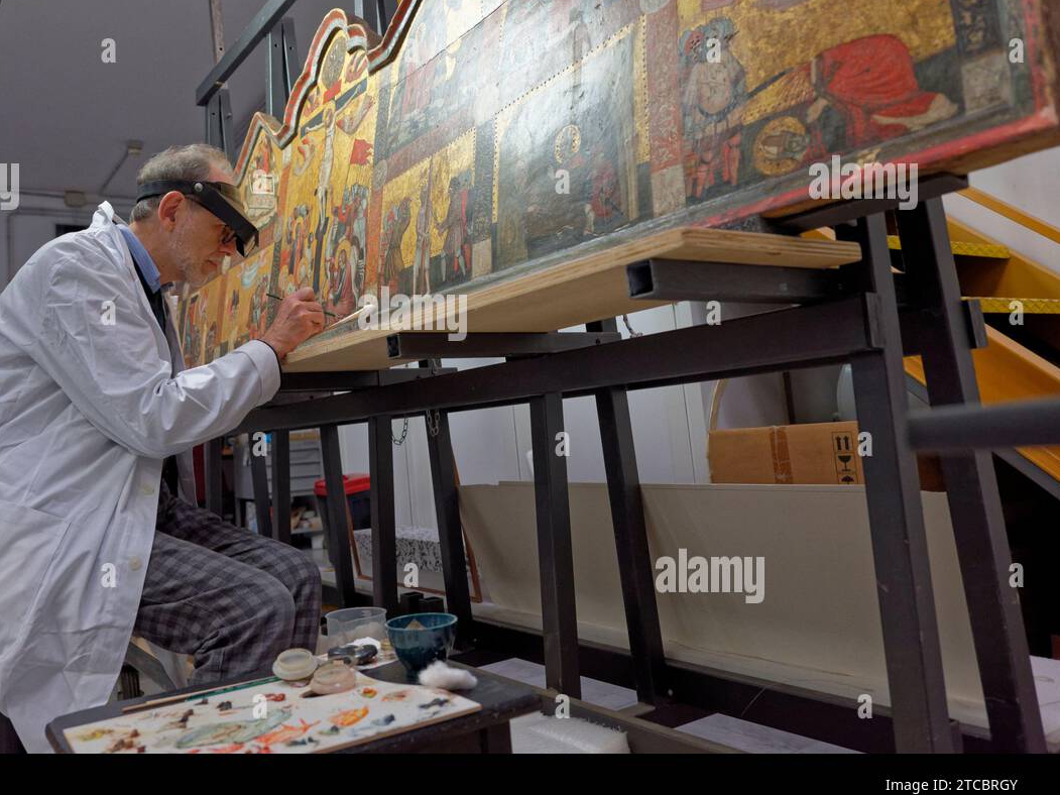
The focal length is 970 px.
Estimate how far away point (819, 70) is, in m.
1.264
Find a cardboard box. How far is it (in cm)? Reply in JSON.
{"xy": [798, 455], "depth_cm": 248.0}
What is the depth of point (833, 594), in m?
1.958
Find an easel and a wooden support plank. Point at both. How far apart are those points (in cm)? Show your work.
Easel: at (709, 353), depth ≈ 155.6 cm
Wooden support plank: at (577, 290), depth ≈ 142.5 cm
Difference across the image ≈ 25.1 cm
Depth difference = 155.6 − 142.5 = 13.1 cm
Total distance = √(difference across the image² + depth difference²) = √(25.1² + 13.1²) = 28.3 cm
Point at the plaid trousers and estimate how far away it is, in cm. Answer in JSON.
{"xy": [224, 594], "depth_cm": 171.6}
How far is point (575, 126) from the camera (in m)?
1.676
